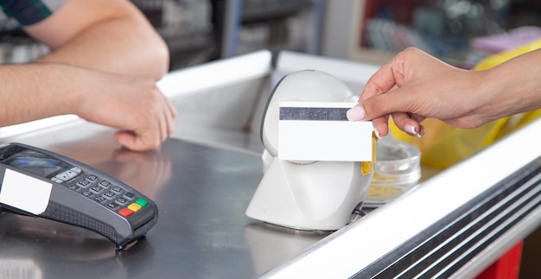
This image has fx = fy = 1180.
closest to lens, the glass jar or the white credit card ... white credit card
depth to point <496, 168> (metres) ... 1.3
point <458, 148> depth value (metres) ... 1.5
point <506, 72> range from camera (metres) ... 1.2
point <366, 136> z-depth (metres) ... 1.1
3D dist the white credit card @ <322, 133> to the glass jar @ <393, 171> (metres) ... 0.2
